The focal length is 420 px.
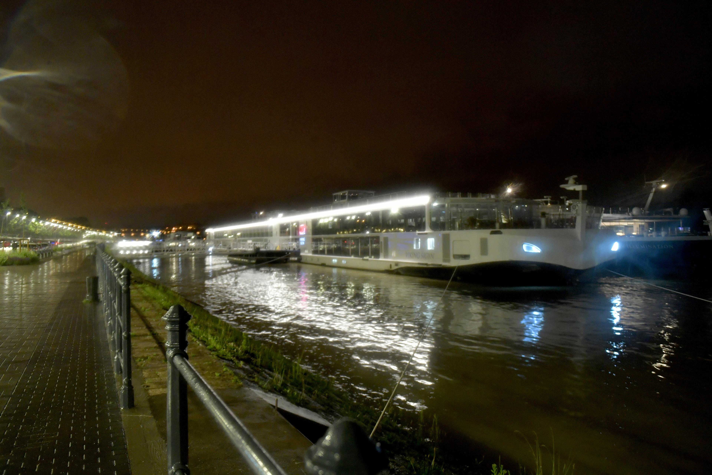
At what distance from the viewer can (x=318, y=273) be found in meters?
26.4

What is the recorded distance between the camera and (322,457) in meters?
1.06

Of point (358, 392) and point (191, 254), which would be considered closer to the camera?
point (358, 392)

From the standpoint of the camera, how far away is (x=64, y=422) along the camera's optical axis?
12.4ft

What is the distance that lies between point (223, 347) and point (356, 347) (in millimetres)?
2704

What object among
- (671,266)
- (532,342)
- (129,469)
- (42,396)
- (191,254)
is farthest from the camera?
(191,254)

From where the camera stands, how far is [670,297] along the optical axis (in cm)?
1570

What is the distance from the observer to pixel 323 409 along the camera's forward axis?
5215 mm

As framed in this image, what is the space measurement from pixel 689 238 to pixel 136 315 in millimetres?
34338

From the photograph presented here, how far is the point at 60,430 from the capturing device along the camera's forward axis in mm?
3613

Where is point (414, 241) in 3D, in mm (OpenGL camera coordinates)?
(3319, -246, -23641)

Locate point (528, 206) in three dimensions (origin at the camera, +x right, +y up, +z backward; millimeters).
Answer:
(9967, 1785, -24172)

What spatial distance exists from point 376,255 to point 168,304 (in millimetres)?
17634

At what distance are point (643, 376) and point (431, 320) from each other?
5.18m

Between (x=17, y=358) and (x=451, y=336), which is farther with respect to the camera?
(x=451, y=336)

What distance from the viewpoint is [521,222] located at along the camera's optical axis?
23.2 m

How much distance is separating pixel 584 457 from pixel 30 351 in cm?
740

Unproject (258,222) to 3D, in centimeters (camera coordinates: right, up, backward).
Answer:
(-1147, 175, -4894)

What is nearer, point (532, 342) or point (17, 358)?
point (17, 358)

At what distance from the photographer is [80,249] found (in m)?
62.0

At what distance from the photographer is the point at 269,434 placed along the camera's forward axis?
3629 millimetres

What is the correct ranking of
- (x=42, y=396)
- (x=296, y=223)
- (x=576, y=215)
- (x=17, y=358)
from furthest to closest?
(x=296, y=223) → (x=576, y=215) → (x=17, y=358) → (x=42, y=396)

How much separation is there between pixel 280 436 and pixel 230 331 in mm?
5810
